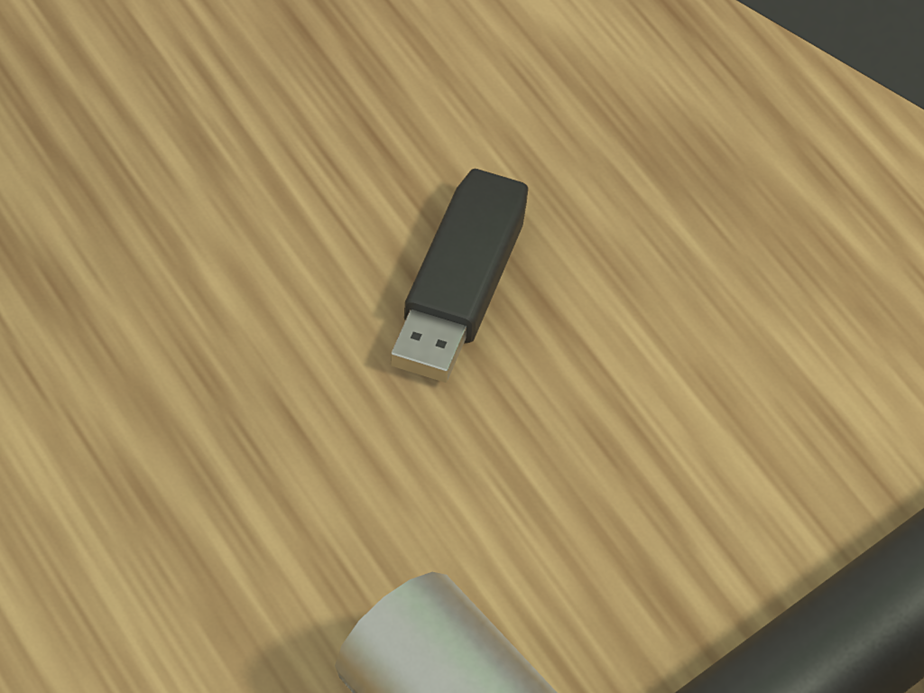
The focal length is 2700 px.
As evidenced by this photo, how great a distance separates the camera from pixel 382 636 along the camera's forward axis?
0.476 meters

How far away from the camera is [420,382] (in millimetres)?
539

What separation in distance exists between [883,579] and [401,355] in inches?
4.24

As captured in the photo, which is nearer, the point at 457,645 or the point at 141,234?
the point at 457,645

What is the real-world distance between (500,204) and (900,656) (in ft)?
0.433

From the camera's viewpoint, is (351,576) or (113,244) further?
(113,244)

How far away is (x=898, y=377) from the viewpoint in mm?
545

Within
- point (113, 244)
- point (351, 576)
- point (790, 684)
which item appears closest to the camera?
point (790, 684)

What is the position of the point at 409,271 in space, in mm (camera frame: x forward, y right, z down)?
(555, -11, -16)

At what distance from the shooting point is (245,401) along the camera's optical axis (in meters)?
0.534

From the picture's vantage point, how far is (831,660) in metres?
0.477

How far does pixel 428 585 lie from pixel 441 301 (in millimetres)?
78

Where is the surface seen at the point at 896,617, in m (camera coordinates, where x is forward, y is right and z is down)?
(0.483, 0.078, 0.049)

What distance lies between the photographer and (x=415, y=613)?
1.564 feet

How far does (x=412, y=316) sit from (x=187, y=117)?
0.245 feet

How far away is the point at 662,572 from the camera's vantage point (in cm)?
51.5

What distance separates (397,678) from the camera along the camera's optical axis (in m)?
0.473

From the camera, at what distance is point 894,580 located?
487 millimetres

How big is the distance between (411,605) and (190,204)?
0.404 ft

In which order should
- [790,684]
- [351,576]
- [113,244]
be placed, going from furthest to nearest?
[113,244] > [351,576] > [790,684]

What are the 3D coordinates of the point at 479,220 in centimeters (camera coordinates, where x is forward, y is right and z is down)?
(55.2, 0.4, -2.6)

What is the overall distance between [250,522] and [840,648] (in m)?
0.117

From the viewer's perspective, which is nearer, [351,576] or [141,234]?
[351,576]
